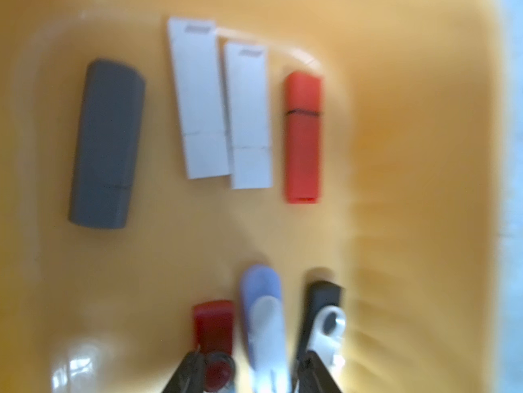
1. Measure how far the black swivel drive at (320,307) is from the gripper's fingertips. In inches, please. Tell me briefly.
About 1.8 inches from the black swivel drive at (320,307).
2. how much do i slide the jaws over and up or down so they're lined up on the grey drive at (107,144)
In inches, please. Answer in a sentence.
Move 2.0 inches to the left and 2.5 inches up.
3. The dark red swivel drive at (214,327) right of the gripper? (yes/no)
No
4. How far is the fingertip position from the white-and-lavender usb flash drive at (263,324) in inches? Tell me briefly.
About 0.7 inches.
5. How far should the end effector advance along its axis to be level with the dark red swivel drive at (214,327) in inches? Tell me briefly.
The dark red swivel drive at (214,327): 0.7 inches.
